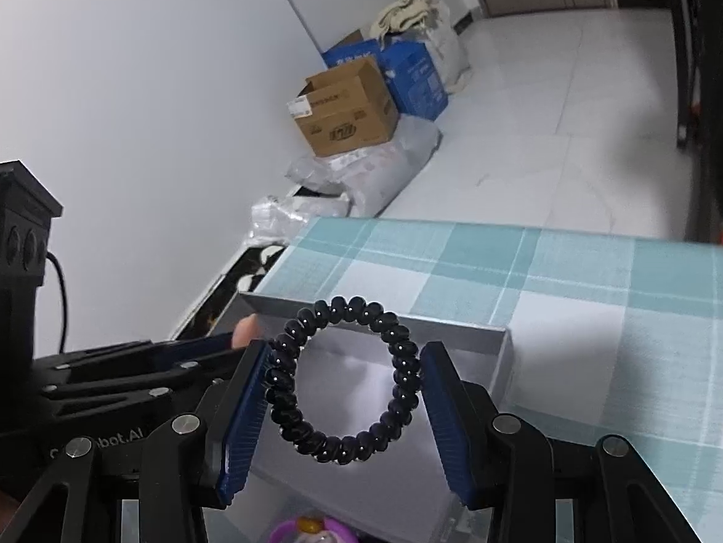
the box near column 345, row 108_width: 28.7 cm
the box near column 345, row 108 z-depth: 102.5 cm
